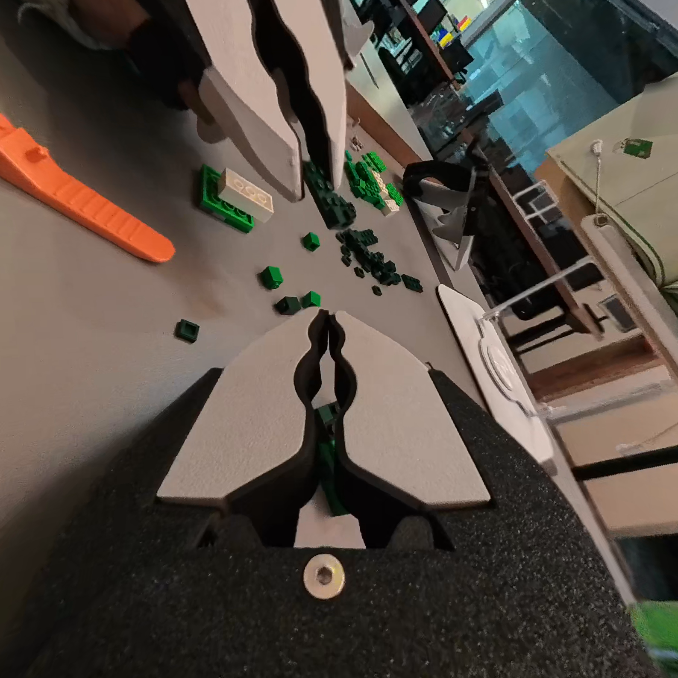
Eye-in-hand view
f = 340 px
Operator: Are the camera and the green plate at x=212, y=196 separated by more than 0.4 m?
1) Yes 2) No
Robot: 2) No
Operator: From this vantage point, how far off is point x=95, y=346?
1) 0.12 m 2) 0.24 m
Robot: 1) 0.12 m
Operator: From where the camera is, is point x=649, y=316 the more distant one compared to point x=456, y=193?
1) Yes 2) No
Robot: 2) No
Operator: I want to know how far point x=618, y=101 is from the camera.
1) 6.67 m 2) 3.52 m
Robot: 2) 3.52 m
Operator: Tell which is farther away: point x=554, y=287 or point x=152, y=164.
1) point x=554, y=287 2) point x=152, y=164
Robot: 1) point x=554, y=287
